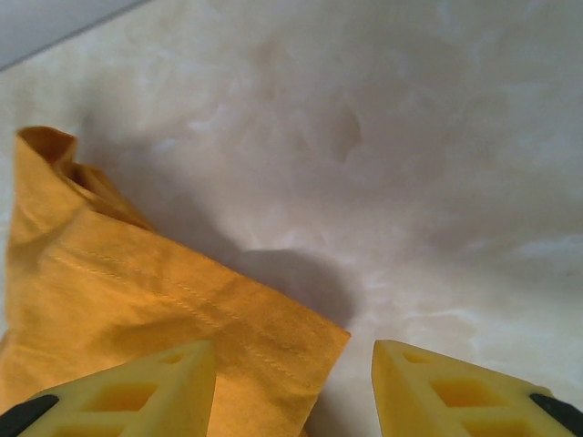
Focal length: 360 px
Relative to the camera, is the surface at (199, 83) farther off than the surface at (533, 99)?
Yes
Guess how far the surface at (438, 151) is from the lens. In cm, please. Round it. Leave out the unit.
12
In terms of distance to the camera, which is greater: the surface at (225, 305) or the surface at (526, 370)?
surface at (225, 305)
What depth does the camera see the surface at (345, 23) at (cm)? Round it. Leave out the unit.
13
Report the depth value at the surface at (437, 80). In cm, please. Round it. Leave out the unit.
12
